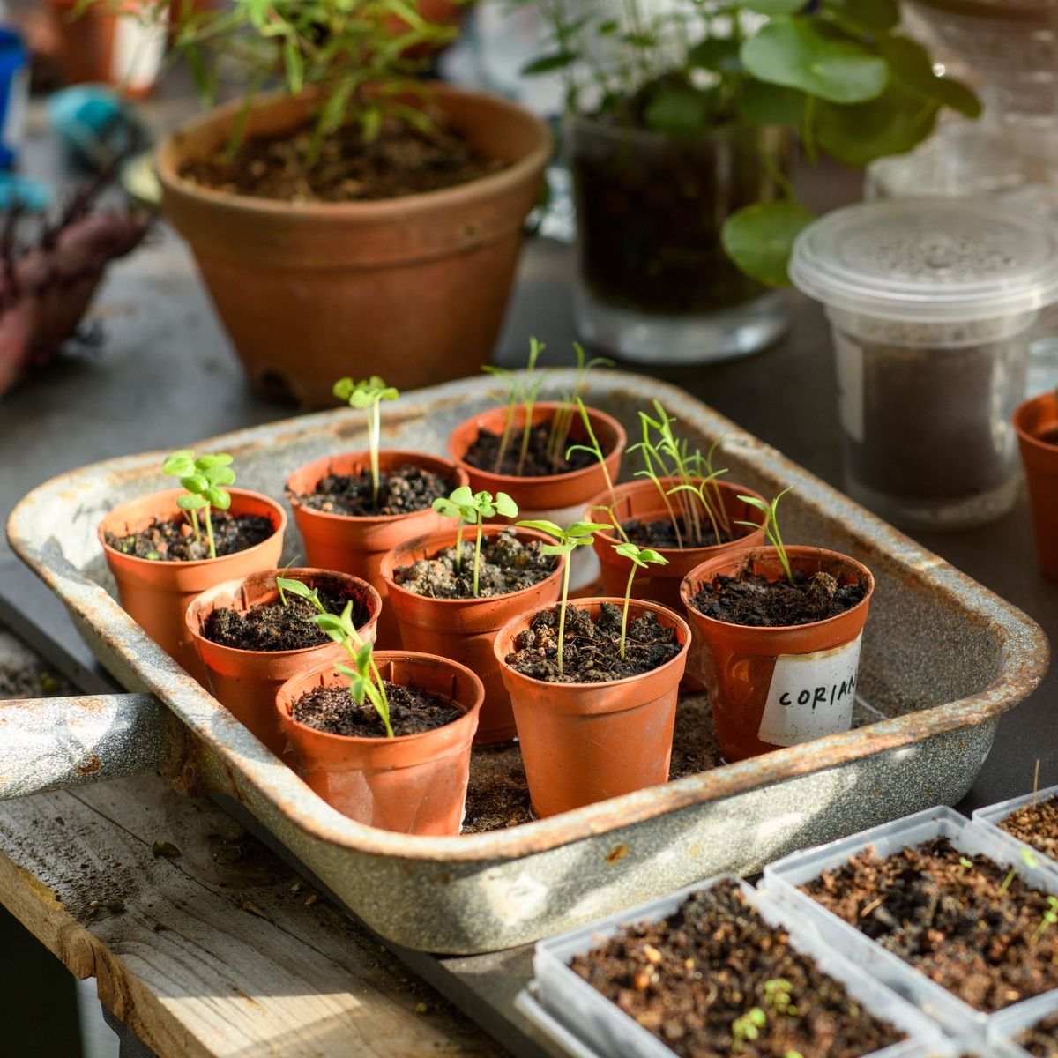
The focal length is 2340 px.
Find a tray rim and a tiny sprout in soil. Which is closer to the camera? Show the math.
Tray rim: pixel (599, 814), depth ≈ 71.0 cm
Tiny sprout in soil: pixel (566, 550), depth ≈ 78.2 cm
Depths: 71.0 < 78.2
Answer: tray rim
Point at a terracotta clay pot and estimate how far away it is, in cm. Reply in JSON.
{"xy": [360, 255], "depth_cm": 106.2}
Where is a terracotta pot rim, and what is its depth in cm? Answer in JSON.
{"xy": [356, 207], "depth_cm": 105.0}
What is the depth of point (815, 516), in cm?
86.6
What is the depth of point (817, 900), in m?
0.717
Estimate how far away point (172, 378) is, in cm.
119.1
